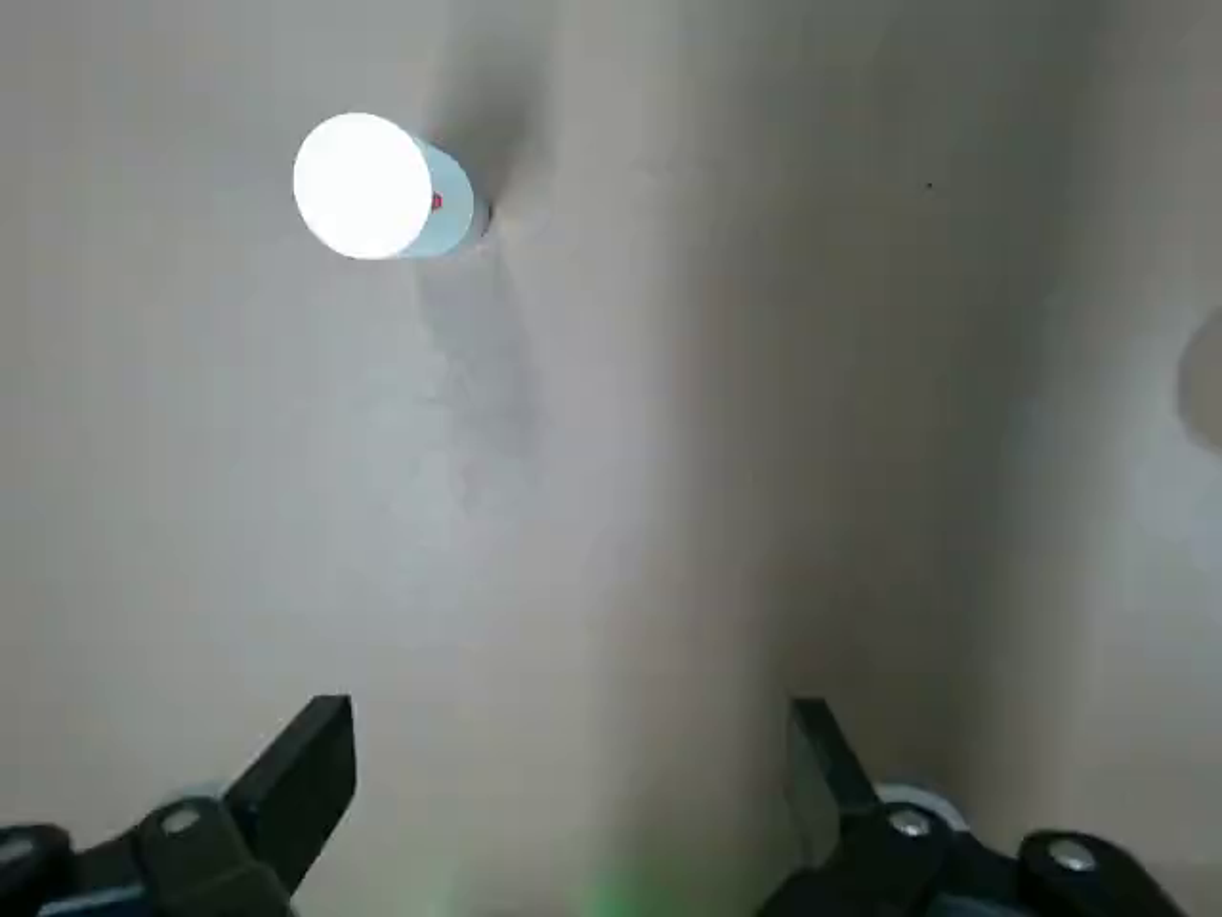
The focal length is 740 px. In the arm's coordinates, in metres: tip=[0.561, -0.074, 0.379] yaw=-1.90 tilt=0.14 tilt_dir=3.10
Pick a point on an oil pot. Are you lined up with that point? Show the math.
Oil pot: at (361, 186)
Where the gripper would land: (589, 402)
Error right in the image ≈ -0.094 m
Error up in the image ≈ 0.125 m
Image right, in the arm's axes = (cos(yaw), sin(yaw)) = (cos(-1.90), sin(-1.90)) = (-0.323, -0.946)
Image up, in the arm's axes = (-sin(yaw), cos(yaw)) = (0.946, -0.323)
Move = error right × image right + error up × image up = -0.094 × (-0.323, -0.946) + 0.125 × (0.946, -0.323) = (0.149, 0.049) m
Goal = tip + move = (0.561, -0.074) + (0.149, 0.049) = (0.710, -0.025) m
Length of the move = √(0.149² + 0.049²) = 0.157 m
Lined up (within 0.02 m)? 0.157 ≥ 0.02, so no
